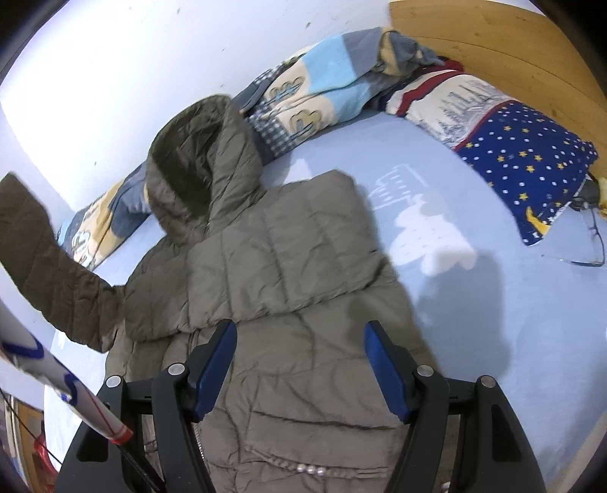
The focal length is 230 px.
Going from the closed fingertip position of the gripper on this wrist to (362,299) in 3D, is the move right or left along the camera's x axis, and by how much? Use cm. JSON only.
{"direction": "right", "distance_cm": 6.4}

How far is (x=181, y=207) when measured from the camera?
41.1 centimetres

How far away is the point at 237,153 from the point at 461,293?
41.3 cm

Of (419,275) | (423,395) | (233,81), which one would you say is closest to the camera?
(423,395)

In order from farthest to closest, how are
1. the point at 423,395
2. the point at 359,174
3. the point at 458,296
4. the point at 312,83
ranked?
the point at 312,83 → the point at 359,174 → the point at 458,296 → the point at 423,395

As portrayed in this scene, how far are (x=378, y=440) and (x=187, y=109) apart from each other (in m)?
0.603

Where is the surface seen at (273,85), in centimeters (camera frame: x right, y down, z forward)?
(-7.3, -48.2, 50.5)

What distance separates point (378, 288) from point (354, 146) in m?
0.363

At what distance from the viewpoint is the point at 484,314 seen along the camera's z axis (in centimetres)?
19.6

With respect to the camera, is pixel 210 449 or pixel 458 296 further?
pixel 458 296

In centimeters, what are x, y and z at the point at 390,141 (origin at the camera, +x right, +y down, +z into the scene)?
(20.1, -26.5, 43.8)

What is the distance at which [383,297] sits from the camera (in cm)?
23.0

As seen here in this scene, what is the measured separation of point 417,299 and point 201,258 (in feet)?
0.976

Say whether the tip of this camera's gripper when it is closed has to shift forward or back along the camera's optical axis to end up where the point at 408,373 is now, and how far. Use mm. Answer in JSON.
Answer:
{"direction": "back", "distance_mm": 57}

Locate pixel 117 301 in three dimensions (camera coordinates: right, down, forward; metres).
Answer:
(-0.385, 0.086, 0.374)

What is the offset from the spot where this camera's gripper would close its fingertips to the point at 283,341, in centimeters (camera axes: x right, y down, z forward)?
(-1.8, 4.8, 10.4)

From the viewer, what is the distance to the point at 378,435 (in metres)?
0.148

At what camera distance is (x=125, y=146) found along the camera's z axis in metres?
0.745

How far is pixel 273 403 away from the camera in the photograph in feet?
0.640

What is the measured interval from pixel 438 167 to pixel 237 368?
0.450 meters

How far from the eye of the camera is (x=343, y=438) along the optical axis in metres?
0.156

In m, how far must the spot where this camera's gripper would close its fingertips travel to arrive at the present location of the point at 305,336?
0.110

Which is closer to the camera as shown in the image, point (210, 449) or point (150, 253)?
point (210, 449)

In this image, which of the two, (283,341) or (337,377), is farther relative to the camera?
(283,341)

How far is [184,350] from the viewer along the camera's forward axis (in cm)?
26.1

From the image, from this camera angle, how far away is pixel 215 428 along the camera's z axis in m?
0.192

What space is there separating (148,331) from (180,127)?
40.1 cm
